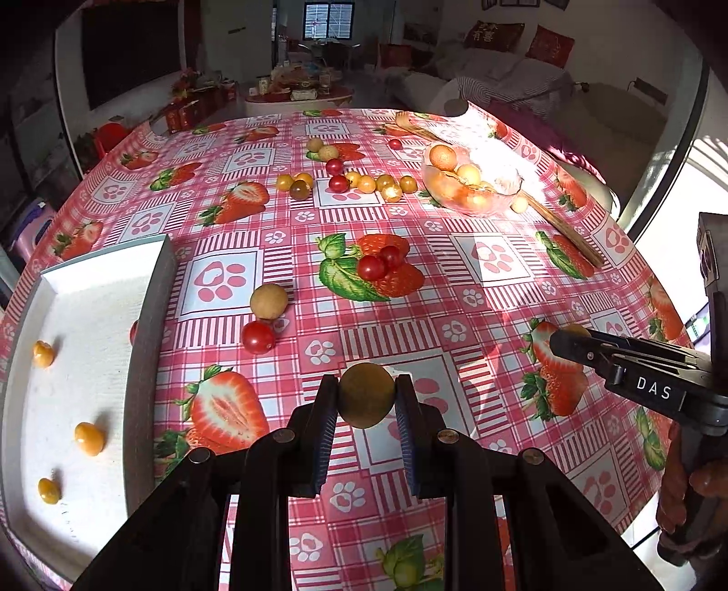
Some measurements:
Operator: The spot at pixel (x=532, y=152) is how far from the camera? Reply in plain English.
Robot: Somewhere near 399 millimetres.
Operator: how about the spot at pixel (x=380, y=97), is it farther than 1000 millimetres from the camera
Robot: Yes.
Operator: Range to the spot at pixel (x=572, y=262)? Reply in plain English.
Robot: Depth: 275 millimetres.
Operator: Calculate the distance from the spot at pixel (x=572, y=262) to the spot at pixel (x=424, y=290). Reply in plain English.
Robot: Looks like 216 millimetres.
